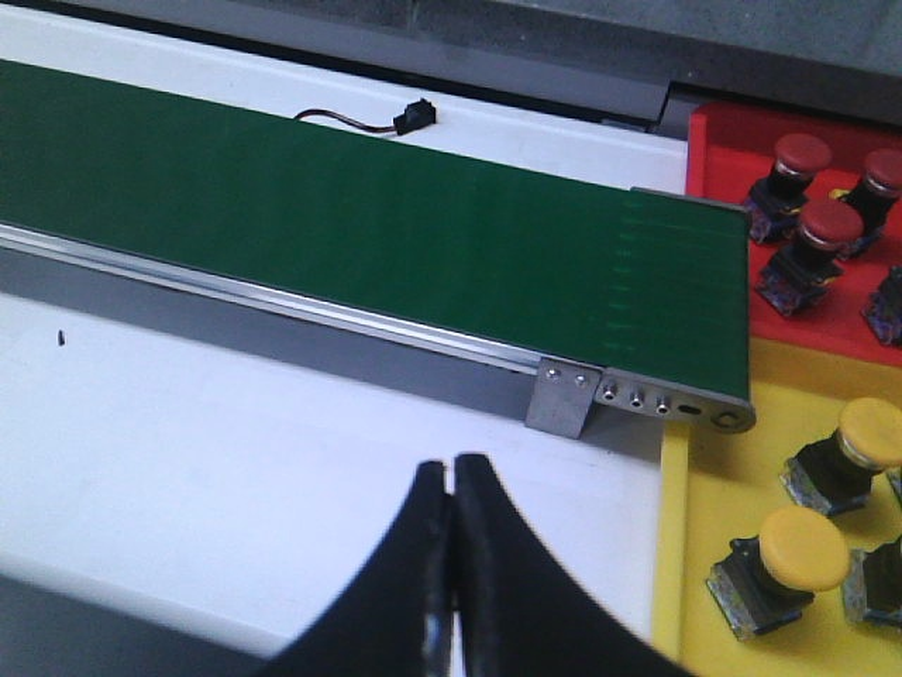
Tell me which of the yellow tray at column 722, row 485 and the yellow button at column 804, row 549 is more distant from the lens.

yellow tray

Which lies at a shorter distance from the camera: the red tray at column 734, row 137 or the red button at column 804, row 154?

red button

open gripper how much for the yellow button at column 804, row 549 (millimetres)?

38

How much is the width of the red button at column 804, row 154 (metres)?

0.037

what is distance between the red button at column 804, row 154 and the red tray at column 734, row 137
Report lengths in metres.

0.125

